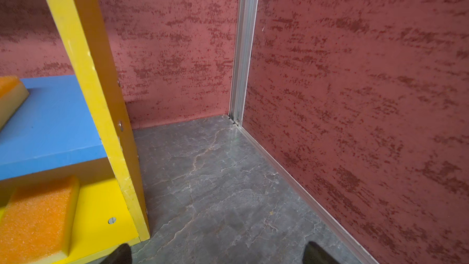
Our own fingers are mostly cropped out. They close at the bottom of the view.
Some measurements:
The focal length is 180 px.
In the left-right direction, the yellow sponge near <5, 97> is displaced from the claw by 7.3 in left.
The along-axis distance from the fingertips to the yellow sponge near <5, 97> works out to 4.0 in.
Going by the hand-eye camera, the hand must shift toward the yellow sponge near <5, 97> up.
